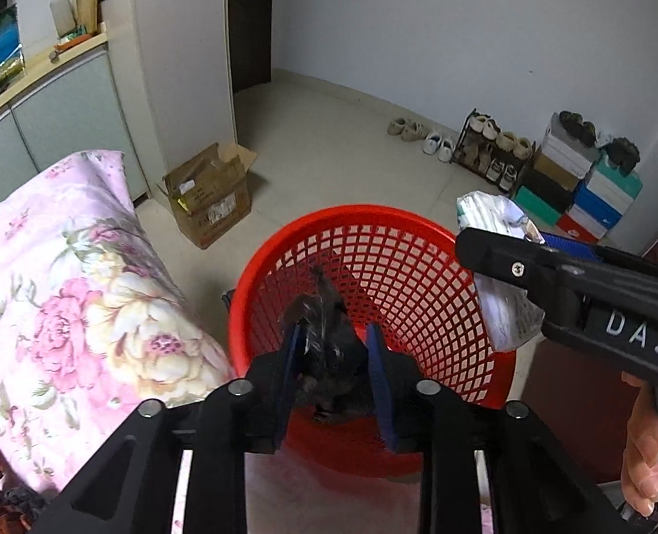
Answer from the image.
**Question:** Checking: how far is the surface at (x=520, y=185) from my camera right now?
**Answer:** 129.2 centimetres.

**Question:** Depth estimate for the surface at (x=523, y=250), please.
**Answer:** 8.8 centimetres.

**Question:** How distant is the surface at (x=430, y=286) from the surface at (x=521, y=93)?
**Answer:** 158.3 centimetres.

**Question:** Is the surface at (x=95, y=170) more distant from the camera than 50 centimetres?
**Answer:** No.

